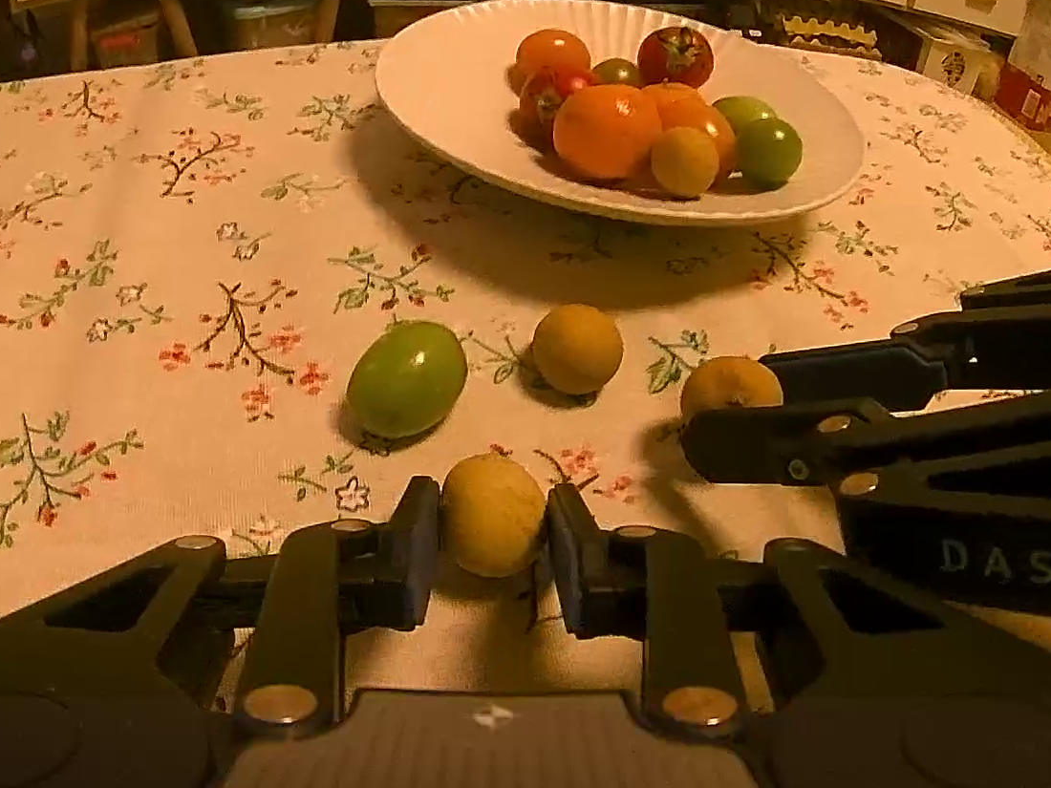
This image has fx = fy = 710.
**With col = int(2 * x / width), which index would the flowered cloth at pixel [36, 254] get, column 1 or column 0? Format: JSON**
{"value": "column 0"}

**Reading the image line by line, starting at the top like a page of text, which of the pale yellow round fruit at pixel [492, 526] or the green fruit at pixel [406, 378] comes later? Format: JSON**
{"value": "the pale yellow round fruit"}

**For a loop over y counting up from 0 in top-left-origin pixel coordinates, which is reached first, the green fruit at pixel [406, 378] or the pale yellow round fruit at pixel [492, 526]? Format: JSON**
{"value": "the green fruit"}

